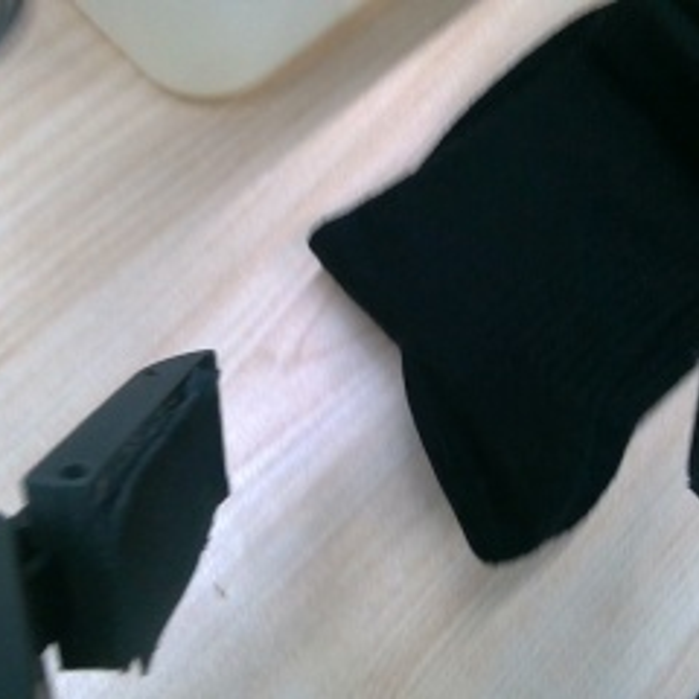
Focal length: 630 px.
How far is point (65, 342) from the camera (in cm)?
17.1
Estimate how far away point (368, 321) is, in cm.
17.4
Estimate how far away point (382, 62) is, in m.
0.198
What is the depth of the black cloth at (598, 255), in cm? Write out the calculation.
Actual span ≈ 9.6 cm
Endpoints: (473, 105), (689, 365)
Span in the image = sqrt((689 - 473)^2 + (365 - 105)^2) = 338 px
Depth = focal length * actual span / span in the image = 630 * 9.6 / 338 = 17.9 cm
